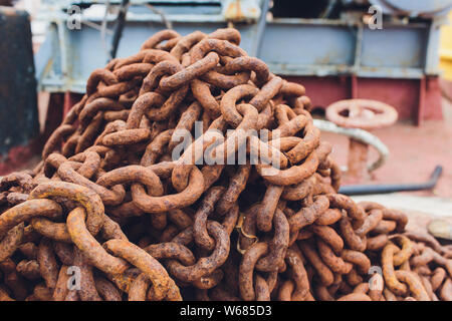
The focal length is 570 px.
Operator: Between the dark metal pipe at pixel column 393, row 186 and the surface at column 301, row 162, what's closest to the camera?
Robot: The surface at column 301, row 162
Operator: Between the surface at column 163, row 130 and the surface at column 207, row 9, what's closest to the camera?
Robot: The surface at column 163, row 130
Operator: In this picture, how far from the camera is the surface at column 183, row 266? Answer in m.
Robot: 1.7 m
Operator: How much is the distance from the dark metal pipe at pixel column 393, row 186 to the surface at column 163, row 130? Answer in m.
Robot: 1.6 m
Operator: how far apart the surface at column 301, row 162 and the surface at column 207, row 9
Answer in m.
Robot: 1.8 m
